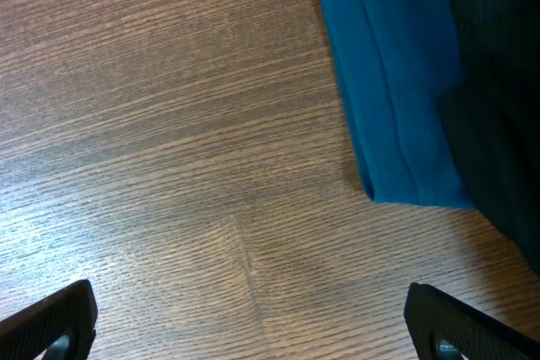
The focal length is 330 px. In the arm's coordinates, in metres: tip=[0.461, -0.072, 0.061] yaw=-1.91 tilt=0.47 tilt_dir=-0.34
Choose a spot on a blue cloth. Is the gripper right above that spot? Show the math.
Blue cloth: at (393, 35)
Spot straight below the gripper: (258, 253)
Offset right in the picture: about 0.066 m
Offset up in the picture: about 0.108 m
Picture right, in the arm's axes = (cos(yaw), sin(yaw)) = (cos(-1.91), sin(-1.91)) = (-0.333, -0.943)
Picture up, in the arm's axes = (-sin(yaw), cos(yaw)) = (0.943, -0.333)
Move = offset right * picture right + offset up * picture up = 0.066 * (-0.333, -0.943) + 0.108 * (0.943, -0.333) = (0.080, -0.098) m
New position = tip + move = (0.461, -0.072) + (0.080, -0.098) = (0.541, -0.170) m
Length of the move = sqrt(0.080^2 + (-0.098)^2) = 0.127 m
Lined up (within 0.02 m)? 0.127 >= 0.02, so no
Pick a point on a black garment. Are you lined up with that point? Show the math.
Black garment: at (511, 113)
Spot straight below the gripper: (258, 253)
Offset right in the picture: about 0.108 m
Offset up in the picture: about 0.066 m
Picture right, in the arm's axes = (cos(yaw), sin(yaw)) = (cos(-1.91), sin(-1.91)) = (-0.333, -0.943)
Picture up, in the arm's axes = (-sin(yaw), cos(yaw)) = (0.943, -0.333)
Move = offset right * picture right + offset up * picture up = 0.108 * (-0.333, -0.943) + 0.066 * (0.943, -0.333) = (0.026, -0.124) m
New position = tip + move = (0.461, -0.072) + (0.026, -0.124) = (0.487, -0.196) m
Length of the move = sqrt(0.026^2 + (-0.124)^2) = 0.127 m
Lined up (within 0.02 m)? 0.127 >= 0.02, so no
